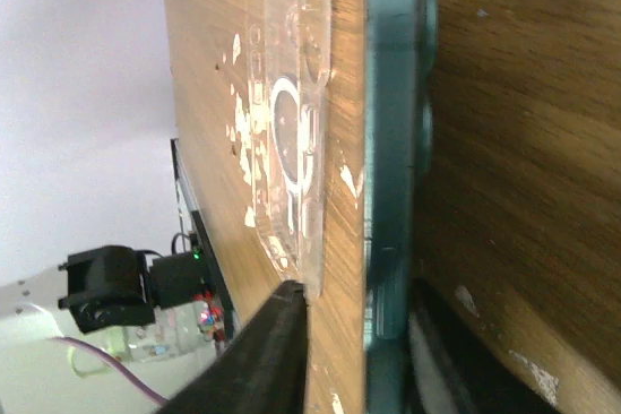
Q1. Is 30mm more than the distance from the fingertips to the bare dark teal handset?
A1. No

